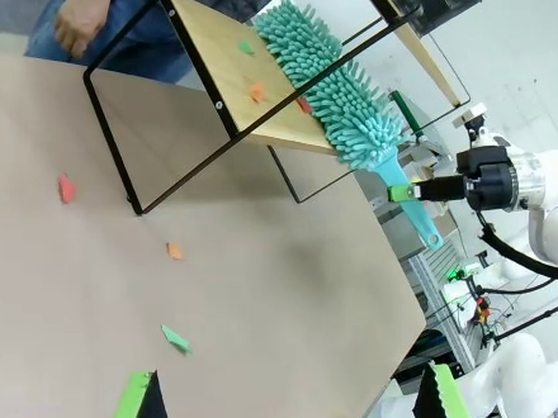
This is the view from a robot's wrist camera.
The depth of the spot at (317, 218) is 88.0 cm.
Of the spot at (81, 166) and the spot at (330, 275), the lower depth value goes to the spot at (81, 166).
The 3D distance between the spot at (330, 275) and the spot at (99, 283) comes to 47.7 cm.
